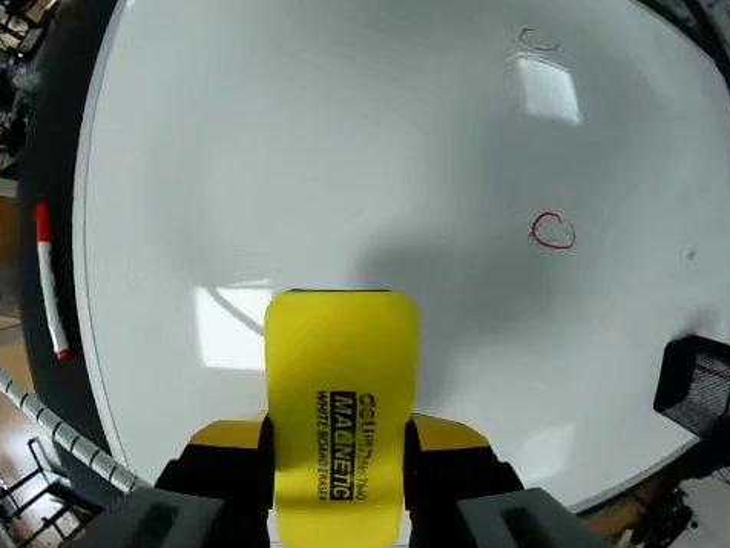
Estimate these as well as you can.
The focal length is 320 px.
Input: From the camera, how far is point (194,56), in inches?
Output: 7.0 inches
Input: From the camera, how far is point (350,323), in inches?
Output: 3.7 inches
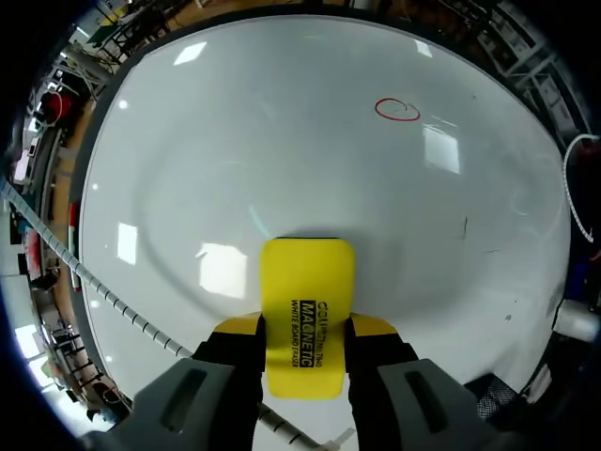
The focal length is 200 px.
Input: From the camera, how far is point (188,222), in inches?
Output: 5.1 inches
Input: From the camera, how far is point (351,176), in inches?
Output: 4.9 inches
